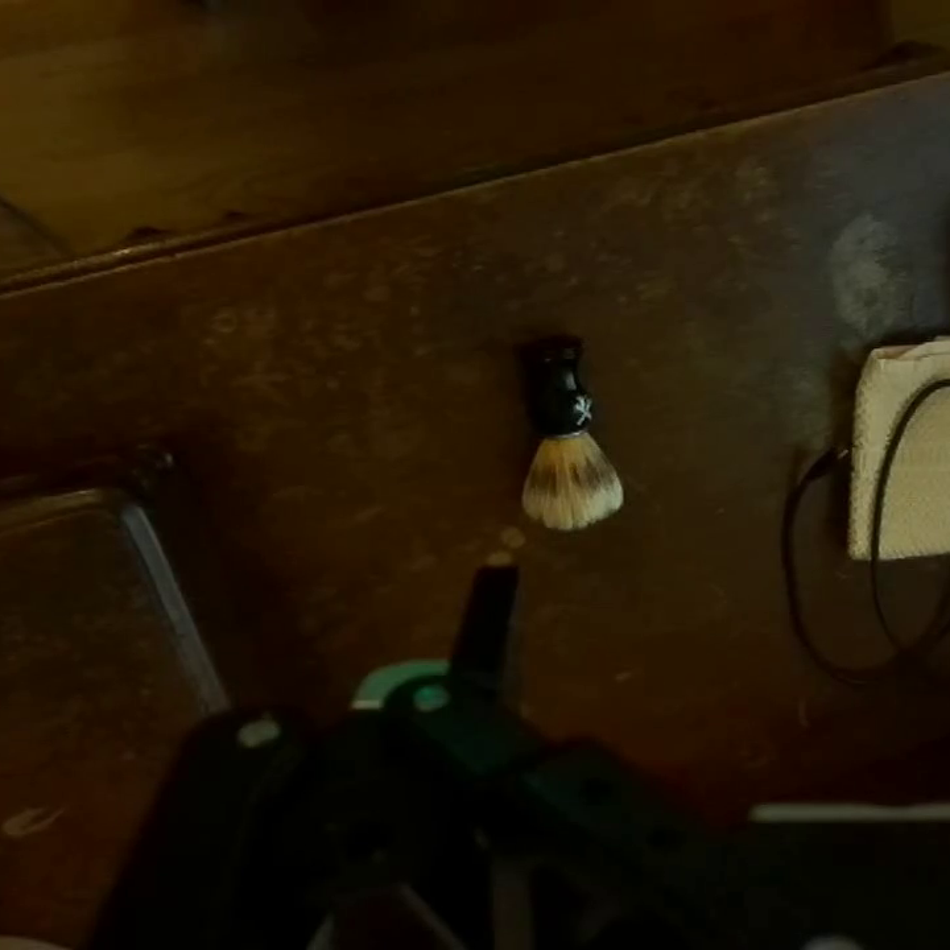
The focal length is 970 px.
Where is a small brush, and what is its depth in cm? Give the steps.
Pixel: (574, 490)
Endpoints: (571, 337), (571, 529)
Span in pixels = 529 − 337 = 192 px
Real span ≈ 10.8 cm
Distance = focal length × real span / span in pixels = 970 × 10.8 / 192 = 54.6 cm
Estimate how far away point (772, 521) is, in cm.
61.6
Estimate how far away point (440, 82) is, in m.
0.99
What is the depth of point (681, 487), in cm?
59.7
